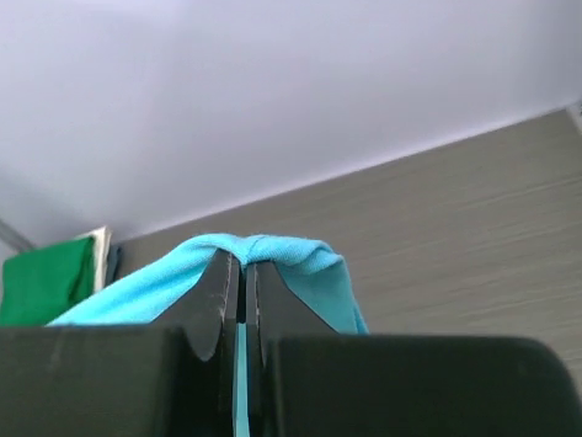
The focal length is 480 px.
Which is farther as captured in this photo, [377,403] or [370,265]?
[370,265]

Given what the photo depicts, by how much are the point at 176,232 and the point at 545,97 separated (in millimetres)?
725

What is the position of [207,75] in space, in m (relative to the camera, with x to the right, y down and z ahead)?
(-0.136, -0.232, 0.766)

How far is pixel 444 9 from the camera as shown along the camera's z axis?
692mm

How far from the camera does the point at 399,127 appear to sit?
34.03 inches

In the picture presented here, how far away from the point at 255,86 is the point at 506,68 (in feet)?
1.30

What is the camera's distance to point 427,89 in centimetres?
80.1

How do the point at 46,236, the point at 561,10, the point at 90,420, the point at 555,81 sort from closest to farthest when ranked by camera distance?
1. the point at 90,420
2. the point at 561,10
3. the point at 555,81
4. the point at 46,236

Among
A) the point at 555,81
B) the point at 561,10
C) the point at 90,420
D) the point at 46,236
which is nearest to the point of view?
the point at 90,420

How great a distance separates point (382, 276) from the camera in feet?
2.46

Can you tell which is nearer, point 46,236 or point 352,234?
point 352,234

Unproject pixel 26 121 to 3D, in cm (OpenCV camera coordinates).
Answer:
(-47.8, -17.5, 82.6)

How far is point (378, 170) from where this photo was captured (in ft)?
2.89

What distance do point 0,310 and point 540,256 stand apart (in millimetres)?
979

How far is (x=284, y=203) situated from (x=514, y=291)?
1.394 feet

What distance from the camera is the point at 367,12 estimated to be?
0.69m

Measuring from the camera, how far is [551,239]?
0.68 m

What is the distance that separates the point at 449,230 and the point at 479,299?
0.12 meters

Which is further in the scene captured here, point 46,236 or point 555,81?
point 46,236

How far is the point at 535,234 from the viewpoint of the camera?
691mm

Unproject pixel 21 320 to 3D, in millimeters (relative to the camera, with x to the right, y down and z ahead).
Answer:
(-513, 195, 881)

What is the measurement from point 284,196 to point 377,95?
259 millimetres

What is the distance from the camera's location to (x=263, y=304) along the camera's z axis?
96 mm
